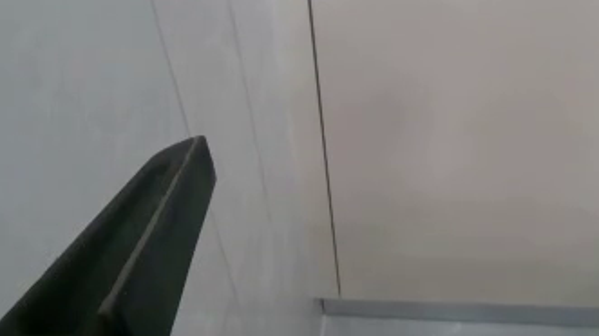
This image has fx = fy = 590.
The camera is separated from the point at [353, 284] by 74 centimeters.
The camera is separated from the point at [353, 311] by 85 centimeters.
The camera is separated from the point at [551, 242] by 64 centimeters.
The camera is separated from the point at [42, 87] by 21 centimeters.
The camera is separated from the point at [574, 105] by 52 centimeters.
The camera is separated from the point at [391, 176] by 60 centimeters.
